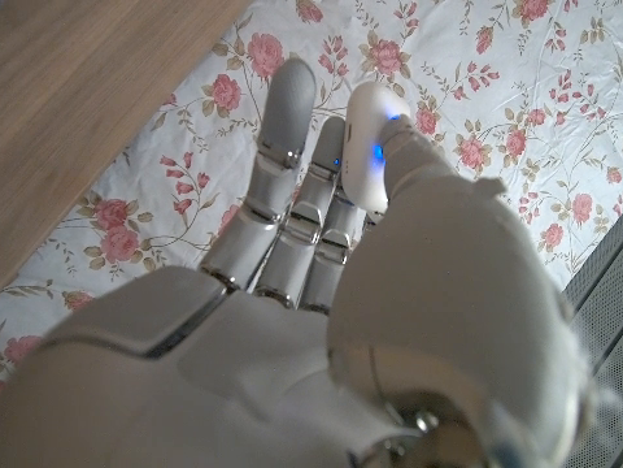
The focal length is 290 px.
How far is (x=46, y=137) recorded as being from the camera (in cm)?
34.7

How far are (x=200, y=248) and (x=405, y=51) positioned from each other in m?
0.49

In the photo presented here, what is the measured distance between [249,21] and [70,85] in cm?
28.4

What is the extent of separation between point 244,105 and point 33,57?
273mm

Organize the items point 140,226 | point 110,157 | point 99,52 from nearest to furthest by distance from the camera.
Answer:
point 99,52 < point 110,157 < point 140,226

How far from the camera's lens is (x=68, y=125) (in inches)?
14.18

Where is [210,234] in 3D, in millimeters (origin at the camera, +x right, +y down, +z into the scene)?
(-173, 2, 534)

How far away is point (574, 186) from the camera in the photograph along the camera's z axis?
1.919 ft

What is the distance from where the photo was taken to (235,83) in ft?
1.66

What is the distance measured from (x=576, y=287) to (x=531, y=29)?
102.2 cm

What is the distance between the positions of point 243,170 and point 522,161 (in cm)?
56.7

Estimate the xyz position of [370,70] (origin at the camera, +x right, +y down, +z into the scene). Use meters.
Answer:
(0.109, -0.270, 0.519)

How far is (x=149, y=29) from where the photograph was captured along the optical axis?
14.07 inches

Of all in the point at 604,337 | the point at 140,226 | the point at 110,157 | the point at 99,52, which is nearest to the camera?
the point at 99,52

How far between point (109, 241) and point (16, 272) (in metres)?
0.12

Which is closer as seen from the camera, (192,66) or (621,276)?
(192,66)

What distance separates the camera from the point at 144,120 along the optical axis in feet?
1.56

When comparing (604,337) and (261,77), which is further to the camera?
(604,337)

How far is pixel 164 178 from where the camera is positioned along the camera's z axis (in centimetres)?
51.4

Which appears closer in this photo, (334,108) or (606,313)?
(334,108)

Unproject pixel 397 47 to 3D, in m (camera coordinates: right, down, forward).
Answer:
(0.160, -0.312, 0.519)

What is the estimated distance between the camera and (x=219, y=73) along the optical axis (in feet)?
1.64

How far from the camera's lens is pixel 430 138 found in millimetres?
544
